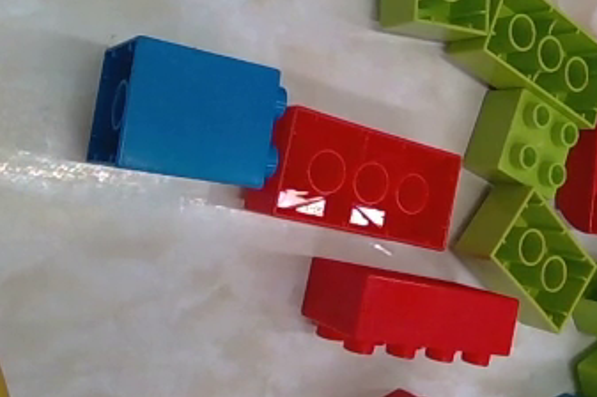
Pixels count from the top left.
Operator: If a tape measure were stretched from the long red lego located at (362,176) to the larger blue lego located at (186,116), which way would it unroll in the image, right or left?
A: left B: right
Robot: A
Operator: Suppose the photo fades out column by column, beginning on the right. Is the larger blue lego located at (186,116) gone before the middle of the picture?
A: no B: yes
Robot: A
